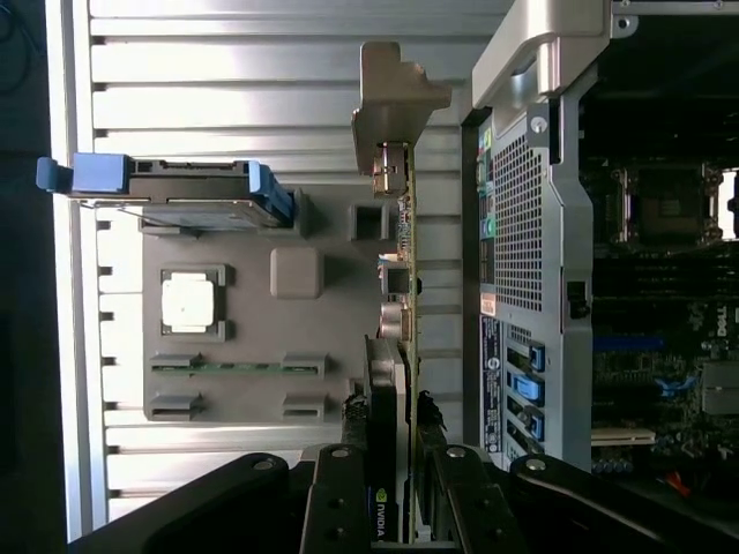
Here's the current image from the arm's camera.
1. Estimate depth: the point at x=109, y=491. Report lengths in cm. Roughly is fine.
40
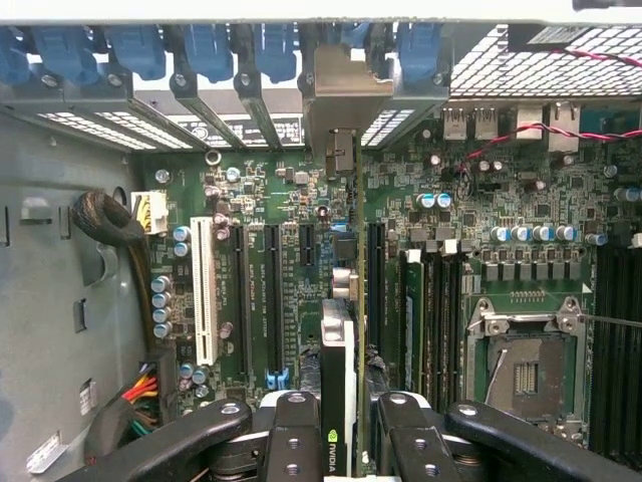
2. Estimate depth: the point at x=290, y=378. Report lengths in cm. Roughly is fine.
24
